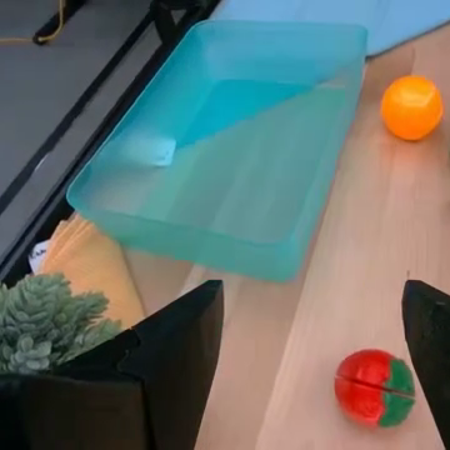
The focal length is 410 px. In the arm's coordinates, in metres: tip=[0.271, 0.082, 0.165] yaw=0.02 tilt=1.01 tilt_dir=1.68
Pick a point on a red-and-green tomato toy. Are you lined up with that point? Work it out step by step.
Red-and-green tomato toy: pixel (374, 386)
Going straight down, the gripper lands at: (340, 434)
Offset right in the picture ≈ 0.021 m
Offset up in the picture ≈ 0.017 m
Picture right, in the arm's axes = (cos(yaw), sin(yaw)) = (cos(0.02), sin(0.02)) = (1.000, 0.020)
Picture up, in the arm's axes = (-sin(yaw), cos(yaw)) = (-0.020, 1.000)
Move = offset right × picture right + offset up × picture up = 0.021 × (1.000, 0.020) + 0.017 × (-0.020, 1.000) = (0.021, 0.017) m
New position = tip + move = (0.271, 0.082) + (0.021, 0.017) = (0.292, 0.099) m
Length of the move = √(0.021² + 0.017²) = 0.027 m
Lined up (within 0.02 m)? 0.027 ≥ 0.02, so no
